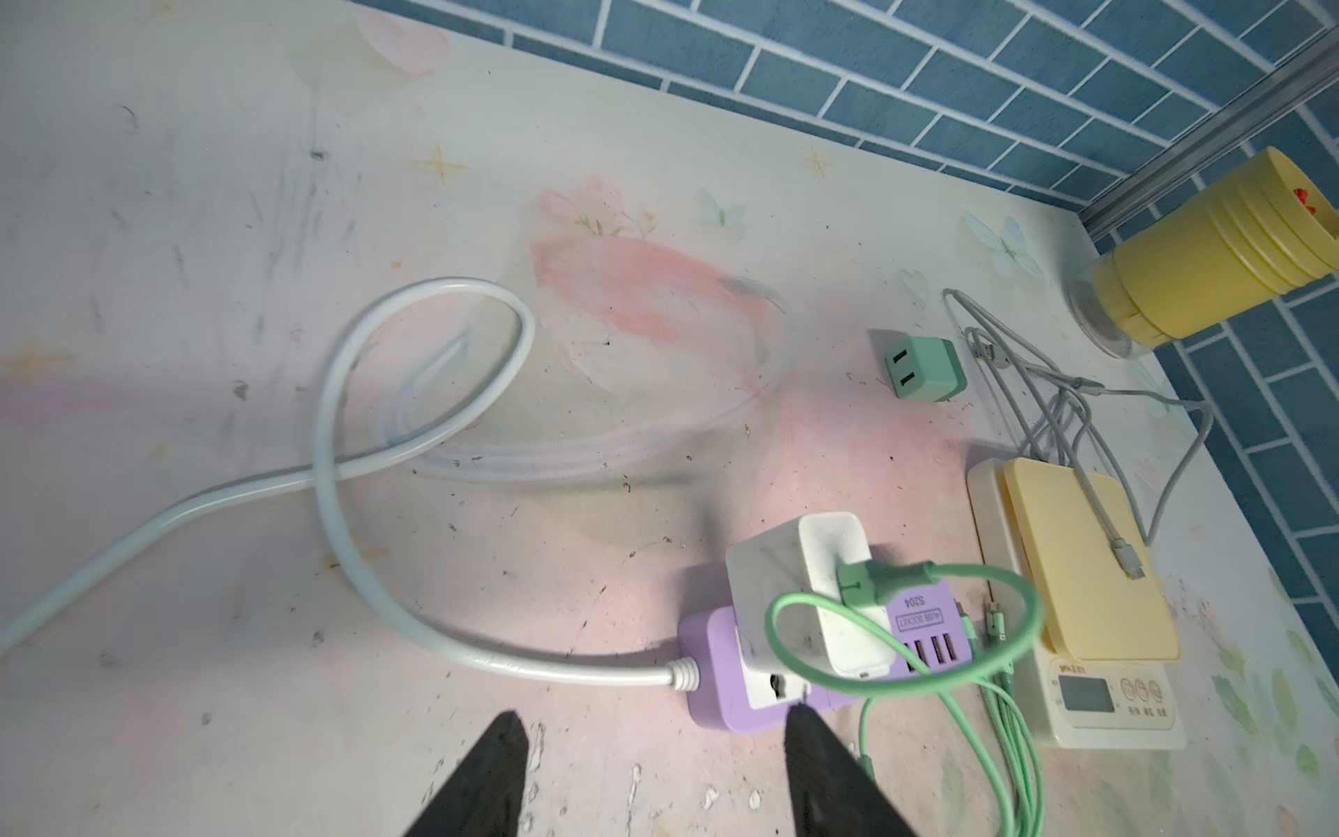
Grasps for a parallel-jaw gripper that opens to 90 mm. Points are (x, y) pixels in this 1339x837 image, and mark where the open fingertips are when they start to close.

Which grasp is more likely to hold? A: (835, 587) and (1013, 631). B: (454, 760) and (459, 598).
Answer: A

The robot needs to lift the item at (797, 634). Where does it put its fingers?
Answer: [[858, 506], [947, 755]]

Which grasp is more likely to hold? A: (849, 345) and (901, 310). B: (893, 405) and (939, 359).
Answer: B

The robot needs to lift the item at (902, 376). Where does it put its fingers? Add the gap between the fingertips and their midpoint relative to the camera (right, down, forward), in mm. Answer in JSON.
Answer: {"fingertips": [[876, 345], [954, 409]], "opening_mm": 80, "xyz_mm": [201, -51, 360]}

